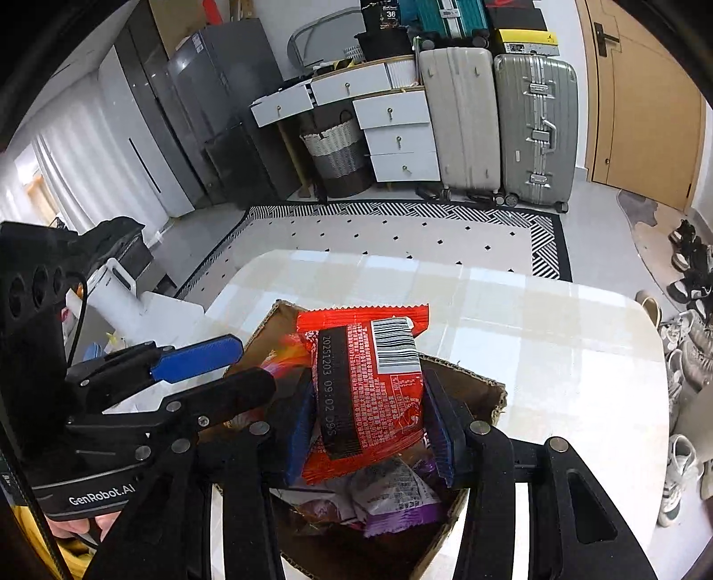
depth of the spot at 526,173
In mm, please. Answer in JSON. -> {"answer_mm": 1230}
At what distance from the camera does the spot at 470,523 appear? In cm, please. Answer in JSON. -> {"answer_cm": 4.7}
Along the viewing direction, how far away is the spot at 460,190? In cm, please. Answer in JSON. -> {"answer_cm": 156.3}
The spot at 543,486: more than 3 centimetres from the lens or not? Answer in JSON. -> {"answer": true}
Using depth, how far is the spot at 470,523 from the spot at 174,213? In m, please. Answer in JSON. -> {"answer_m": 4.095}
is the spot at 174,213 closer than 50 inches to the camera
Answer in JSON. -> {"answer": false}
